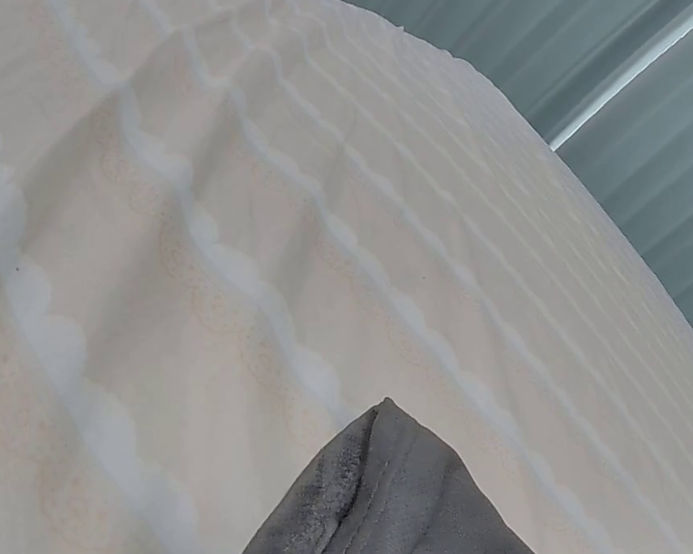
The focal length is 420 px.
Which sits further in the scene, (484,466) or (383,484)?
(484,466)

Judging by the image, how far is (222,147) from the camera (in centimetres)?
22.8

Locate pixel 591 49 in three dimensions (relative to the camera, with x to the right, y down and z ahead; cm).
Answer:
(69.4, -74.4, 111.3)

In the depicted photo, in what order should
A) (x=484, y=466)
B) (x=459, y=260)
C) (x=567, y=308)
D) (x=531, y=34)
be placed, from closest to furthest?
(x=484, y=466), (x=459, y=260), (x=567, y=308), (x=531, y=34)

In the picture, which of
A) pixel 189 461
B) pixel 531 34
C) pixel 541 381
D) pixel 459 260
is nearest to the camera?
pixel 189 461

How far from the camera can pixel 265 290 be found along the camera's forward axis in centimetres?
17.9

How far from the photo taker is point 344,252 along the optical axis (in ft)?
0.74

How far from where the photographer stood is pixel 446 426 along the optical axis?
0.18 m

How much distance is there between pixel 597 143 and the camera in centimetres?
116.9

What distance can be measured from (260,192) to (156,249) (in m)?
0.07

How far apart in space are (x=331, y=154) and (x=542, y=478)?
241mm

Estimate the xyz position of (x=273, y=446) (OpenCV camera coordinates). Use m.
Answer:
(-0.026, 0.054, 0.133)

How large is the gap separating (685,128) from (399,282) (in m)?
1.31

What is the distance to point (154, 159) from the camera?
0.639ft

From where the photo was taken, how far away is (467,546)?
131 mm

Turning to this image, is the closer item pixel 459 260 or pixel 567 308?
pixel 459 260

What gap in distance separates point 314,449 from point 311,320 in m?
0.06

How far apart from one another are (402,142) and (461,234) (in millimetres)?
112

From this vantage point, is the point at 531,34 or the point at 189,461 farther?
the point at 531,34

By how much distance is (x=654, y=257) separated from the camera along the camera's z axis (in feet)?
3.72

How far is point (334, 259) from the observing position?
21.6cm

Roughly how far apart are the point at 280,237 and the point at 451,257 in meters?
0.13

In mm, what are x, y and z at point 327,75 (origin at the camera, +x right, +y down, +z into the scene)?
(-22, -186, 391)
